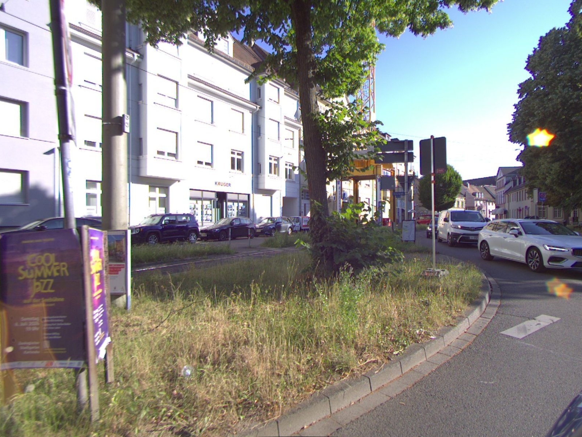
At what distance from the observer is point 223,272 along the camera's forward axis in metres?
7.91

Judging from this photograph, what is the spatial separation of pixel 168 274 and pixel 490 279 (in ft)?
22.7

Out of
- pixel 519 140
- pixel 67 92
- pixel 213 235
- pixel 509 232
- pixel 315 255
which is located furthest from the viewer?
pixel 519 140

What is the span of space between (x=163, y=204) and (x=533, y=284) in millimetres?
21772

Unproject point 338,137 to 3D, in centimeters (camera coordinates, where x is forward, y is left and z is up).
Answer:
(745, -99, 162)

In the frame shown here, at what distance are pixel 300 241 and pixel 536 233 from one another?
786 centimetres

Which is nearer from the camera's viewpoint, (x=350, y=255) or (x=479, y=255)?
(x=350, y=255)

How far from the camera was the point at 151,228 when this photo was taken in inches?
702

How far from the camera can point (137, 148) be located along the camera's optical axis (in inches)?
867

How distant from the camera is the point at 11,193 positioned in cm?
1683

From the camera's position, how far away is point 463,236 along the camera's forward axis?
17.5m

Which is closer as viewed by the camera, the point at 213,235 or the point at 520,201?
the point at 213,235

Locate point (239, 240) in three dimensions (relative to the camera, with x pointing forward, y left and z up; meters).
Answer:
(20.95, 2.97, -1.23)

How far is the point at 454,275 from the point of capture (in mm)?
7373

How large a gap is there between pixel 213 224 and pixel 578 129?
21.9 metres

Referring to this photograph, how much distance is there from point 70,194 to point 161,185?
576cm

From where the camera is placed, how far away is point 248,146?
30.8 m

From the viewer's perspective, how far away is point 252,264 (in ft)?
31.2

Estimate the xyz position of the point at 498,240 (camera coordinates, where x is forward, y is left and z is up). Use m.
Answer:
(11.79, -6.86, -0.69)

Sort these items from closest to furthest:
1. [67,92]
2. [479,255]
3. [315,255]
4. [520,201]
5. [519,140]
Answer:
[67,92], [315,255], [479,255], [519,140], [520,201]

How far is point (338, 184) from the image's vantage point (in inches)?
1536

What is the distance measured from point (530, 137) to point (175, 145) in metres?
24.9

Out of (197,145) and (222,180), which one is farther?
(222,180)
